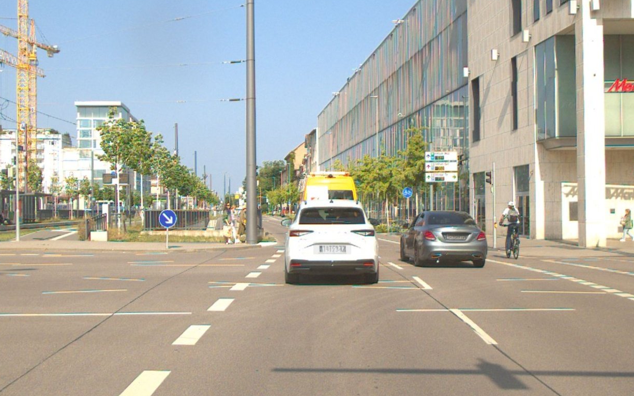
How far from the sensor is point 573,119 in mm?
38664

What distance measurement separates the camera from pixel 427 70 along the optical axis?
212 ft

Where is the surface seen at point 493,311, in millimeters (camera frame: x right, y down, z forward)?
(2479, 1534, 11805)

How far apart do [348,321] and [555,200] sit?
32.3 m

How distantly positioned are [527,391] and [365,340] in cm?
271

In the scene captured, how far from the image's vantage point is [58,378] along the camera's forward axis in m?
7.25

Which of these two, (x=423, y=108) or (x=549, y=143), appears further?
(x=423, y=108)

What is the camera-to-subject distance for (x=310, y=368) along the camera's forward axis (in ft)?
25.7

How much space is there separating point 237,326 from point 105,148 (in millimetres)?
31062

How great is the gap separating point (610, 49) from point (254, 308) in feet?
101

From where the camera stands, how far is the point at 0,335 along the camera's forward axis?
31.3 feet

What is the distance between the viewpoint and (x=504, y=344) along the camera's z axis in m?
9.19

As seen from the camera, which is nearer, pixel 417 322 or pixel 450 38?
pixel 417 322

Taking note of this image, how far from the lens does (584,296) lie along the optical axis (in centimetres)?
1370

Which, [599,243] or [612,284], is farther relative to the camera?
[599,243]

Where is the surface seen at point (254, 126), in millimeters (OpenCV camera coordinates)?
(-2643, -2872, 35316)

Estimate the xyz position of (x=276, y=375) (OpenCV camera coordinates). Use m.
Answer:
(-0.36, 1.51, 7.45)

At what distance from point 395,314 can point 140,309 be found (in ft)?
12.1

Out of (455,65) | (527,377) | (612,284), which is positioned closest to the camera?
(527,377)

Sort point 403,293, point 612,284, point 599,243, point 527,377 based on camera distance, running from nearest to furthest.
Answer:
point 527,377 → point 403,293 → point 612,284 → point 599,243

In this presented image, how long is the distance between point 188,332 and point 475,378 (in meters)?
3.83

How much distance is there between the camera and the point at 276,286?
50.7 feet

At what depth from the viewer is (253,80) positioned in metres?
35.3
